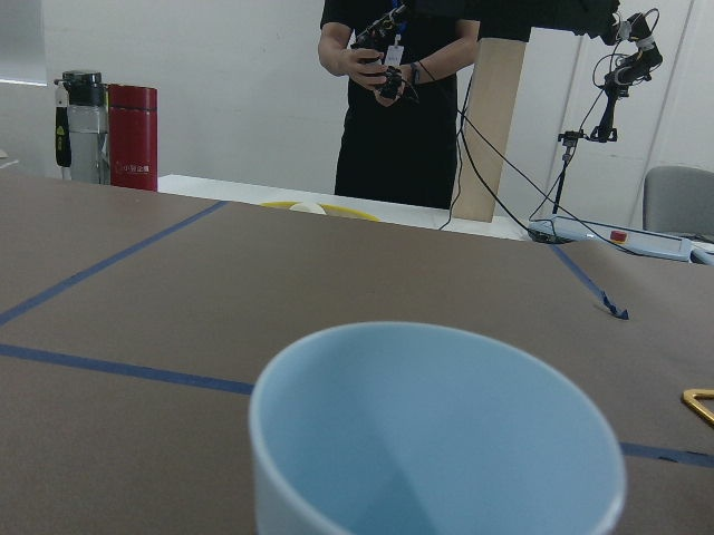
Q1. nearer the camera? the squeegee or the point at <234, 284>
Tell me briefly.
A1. I don't see any squeegee in this image.

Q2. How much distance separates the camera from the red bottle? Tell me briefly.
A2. 28.1 inches, roughly.

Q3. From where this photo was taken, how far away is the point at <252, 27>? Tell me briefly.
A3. 91.9 inches from the camera.

